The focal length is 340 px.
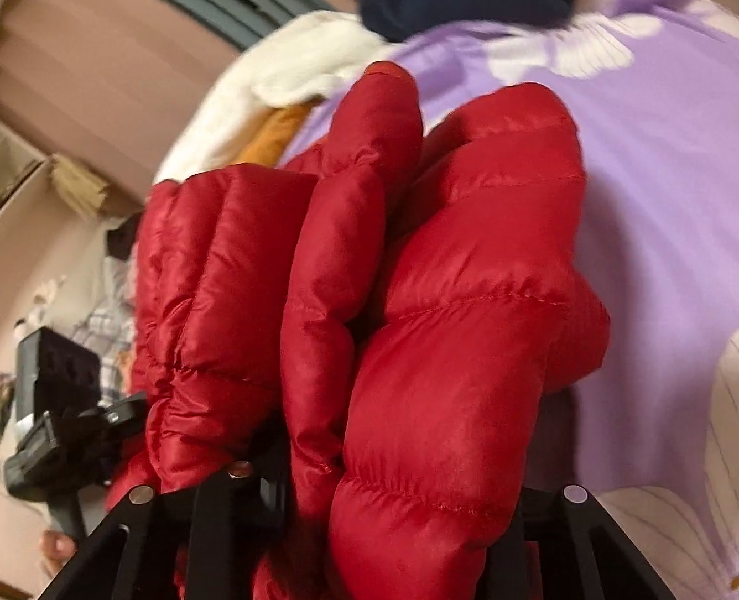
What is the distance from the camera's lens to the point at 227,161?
21.21 inches

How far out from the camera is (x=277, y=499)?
0.071 m

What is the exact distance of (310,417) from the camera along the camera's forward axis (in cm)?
7.6

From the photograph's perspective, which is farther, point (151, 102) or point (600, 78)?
point (151, 102)

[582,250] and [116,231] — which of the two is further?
[116,231]

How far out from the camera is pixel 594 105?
18.1cm

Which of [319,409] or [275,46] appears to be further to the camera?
[275,46]

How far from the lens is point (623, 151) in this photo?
152 millimetres

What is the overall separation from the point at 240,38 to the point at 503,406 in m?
1.397

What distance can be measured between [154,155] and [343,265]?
1.730 metres

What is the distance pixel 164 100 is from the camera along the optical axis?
42.17 inches

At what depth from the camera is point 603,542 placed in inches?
1.96

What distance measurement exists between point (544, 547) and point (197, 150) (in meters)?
0.684

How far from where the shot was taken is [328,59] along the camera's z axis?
42.6cm

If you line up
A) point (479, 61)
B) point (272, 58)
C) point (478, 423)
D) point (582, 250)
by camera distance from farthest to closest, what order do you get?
point (272, 58) > point (479, 61) > point (582, 250) > point (478, 423)

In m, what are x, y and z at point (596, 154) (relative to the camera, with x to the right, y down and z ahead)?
(0.143, -0.094, 0.167)

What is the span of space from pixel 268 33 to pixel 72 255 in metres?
1.462

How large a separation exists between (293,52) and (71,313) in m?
1.431

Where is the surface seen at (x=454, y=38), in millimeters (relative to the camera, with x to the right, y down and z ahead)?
(105, -317, 313)

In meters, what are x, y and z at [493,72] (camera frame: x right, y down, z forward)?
(0.140, -0.256, 0.301)

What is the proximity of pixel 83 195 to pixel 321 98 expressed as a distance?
1682 millimetres

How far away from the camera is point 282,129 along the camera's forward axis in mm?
460

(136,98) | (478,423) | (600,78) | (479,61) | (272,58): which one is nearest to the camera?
(478,423)
